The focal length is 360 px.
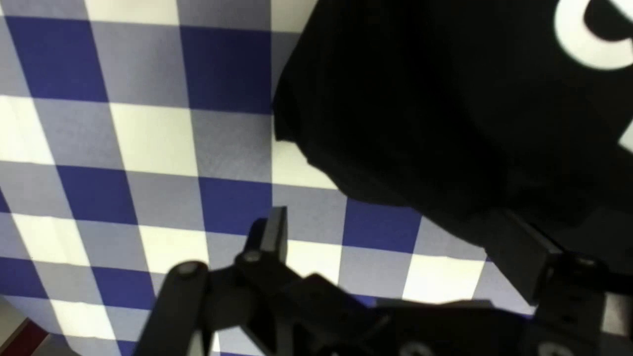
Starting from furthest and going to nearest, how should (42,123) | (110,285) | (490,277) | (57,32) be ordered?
(110,285)
(490,277)
(42,123)
(57,32)

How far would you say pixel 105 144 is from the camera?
0.201 metres

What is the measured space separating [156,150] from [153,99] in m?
0.029

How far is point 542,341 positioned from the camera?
0.075 m

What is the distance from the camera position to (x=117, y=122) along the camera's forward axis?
0.194 meters

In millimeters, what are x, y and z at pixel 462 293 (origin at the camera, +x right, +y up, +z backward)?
(97, -77, -243)

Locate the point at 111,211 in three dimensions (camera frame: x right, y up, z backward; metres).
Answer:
(-0.128, -0.020, -0.225)

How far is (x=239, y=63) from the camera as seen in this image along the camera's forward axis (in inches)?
6.86

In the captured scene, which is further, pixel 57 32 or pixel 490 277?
pixel 490 277

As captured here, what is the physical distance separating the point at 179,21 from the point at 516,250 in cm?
17.2

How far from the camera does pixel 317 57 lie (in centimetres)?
15.4

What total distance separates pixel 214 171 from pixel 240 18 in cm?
8.4

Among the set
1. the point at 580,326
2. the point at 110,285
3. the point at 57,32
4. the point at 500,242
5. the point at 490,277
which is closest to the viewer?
the point at 580,326

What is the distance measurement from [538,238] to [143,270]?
0.236 metres

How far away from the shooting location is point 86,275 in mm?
255

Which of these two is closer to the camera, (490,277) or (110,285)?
(490,277)

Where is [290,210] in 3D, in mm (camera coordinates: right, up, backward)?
(-17, -19, -216)

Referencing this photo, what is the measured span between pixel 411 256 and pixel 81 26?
21.6 cm

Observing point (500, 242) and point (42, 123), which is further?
point (42, 123)

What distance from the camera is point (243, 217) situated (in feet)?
0.725

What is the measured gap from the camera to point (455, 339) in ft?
0.283

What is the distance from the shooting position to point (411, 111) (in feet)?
0.486

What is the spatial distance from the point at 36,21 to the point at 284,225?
153mm
